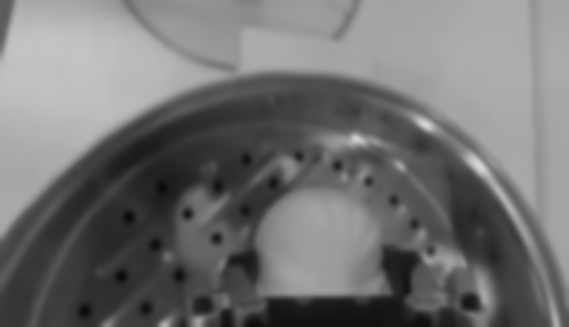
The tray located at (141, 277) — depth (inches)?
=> around 9.3 inches
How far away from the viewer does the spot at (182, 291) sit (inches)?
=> around 9.5 inches
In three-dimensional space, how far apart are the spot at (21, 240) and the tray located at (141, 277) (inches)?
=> around 3.2 inches
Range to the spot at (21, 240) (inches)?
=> around 6.5 inches
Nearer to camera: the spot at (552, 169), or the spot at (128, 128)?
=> the spot at (128, 128)
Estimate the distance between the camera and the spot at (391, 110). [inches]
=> around 8.6 inches
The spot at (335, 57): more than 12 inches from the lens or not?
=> no
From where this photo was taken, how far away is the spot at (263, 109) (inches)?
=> around 9.3 inches
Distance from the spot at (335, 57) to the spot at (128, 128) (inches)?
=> around 4.7 inches
